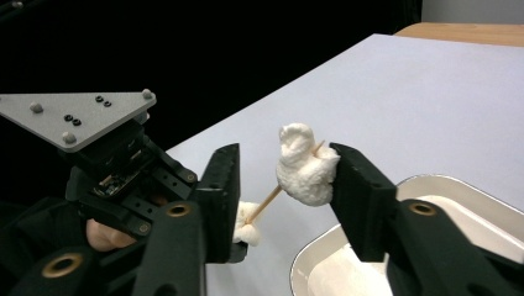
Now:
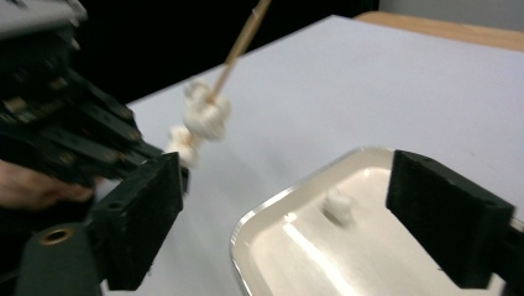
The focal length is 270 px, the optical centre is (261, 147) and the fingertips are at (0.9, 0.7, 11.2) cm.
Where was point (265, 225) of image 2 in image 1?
[321, 256]
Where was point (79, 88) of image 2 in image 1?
[152, 155]
